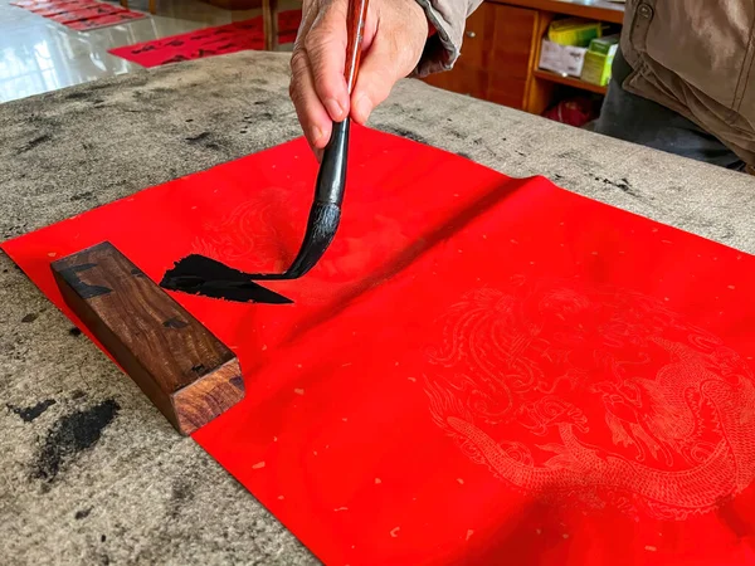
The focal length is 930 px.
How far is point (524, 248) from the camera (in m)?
0.812
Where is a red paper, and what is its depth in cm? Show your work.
Location: (209, 40)
Opposite edges: (111, 53), (300, 23)
Span in the image = sqrt((300 - 111)^2 + (53 - 23)^2) = 191 px
Physical span: about 61.7 cm
Distance from the camera = focal length * physical span / span in the image = 930 * 61.7 / 191 = 300.4 cm
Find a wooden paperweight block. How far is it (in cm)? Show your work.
Location: (150, 337)
Opposite edges: (69, 257), (223, 410)
Span in the image = sqrt((223 - 69)^2 + (410 - 257)^2) = 217 px
Physical span: about 15.5 cm
Distance from the camera = focal length * physical span / span in the image = 930 * 15.5 / 217 = 66.4 cm
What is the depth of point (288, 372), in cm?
68.1
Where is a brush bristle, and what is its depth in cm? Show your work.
Location: (316, 238)
Opposite edges: (292, 278), (334, 204)
Span in the image = sqrt((334 - 292)^2 + (278 - 204)^2) = 85 px
Physical span: about 7.2 cm
Distance from the camera = focal length * physical span / span in the image = 930 * 7.2 / 85 = 78.8 cm
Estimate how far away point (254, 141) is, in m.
1.023
